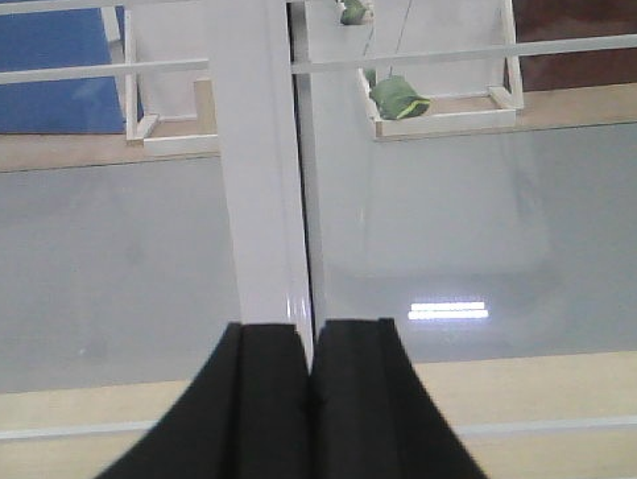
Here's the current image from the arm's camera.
Input: Checking: how far is the white stile @ (253, 110) from my camera right now, in cm? Number only.
Output: 61
Input: Checking: how far is the surface at (37, 3) from my camera right now, in cm? Number only.
Output: 57
Input: Checking: how far is the surface at (216, 104) from my camera right now, in cm? Number only.
Output: 60
Input: Checking: how far is the surface at (369, 388) from my camera right now, in cm? Number only.
Output: 10
Input: Checking: how far is the surface at (301, 49) from my camera right now, in cm? Number only.
Output: 59
Input: Checking: how far is the surface at (447, 25) from my camera right now, in cm? Number only.
Output: 60
